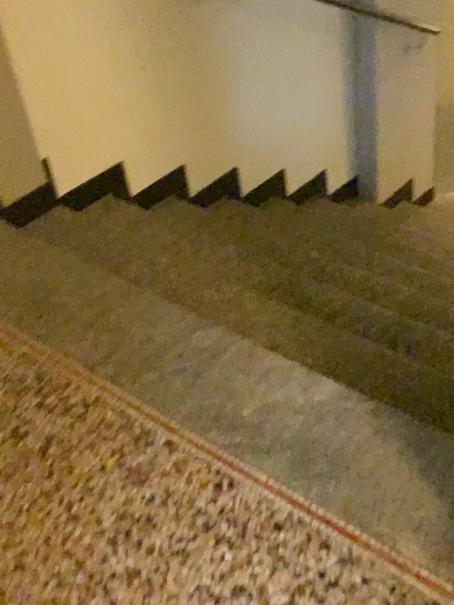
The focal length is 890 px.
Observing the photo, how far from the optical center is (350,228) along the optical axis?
3.87 meters

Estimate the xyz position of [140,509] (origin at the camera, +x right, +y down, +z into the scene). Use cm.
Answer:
(-17, 41, 173)

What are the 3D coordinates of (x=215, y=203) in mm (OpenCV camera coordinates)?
(-46, -423, 3788)

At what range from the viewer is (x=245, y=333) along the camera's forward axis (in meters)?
2.32

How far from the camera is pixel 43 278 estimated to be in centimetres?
240

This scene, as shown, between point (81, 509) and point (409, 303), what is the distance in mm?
1451

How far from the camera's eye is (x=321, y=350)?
227 cm

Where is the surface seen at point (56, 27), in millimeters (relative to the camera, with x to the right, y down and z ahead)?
(-561, -908, 2955)

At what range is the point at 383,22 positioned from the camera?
13.6 feet

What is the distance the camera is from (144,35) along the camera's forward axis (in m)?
3.27

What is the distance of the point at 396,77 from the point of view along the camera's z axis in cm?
438

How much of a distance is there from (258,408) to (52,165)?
159 centimetres

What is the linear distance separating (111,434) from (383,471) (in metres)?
0.59

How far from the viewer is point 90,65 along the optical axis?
10.2ft

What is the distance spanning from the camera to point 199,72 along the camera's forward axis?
141 inches
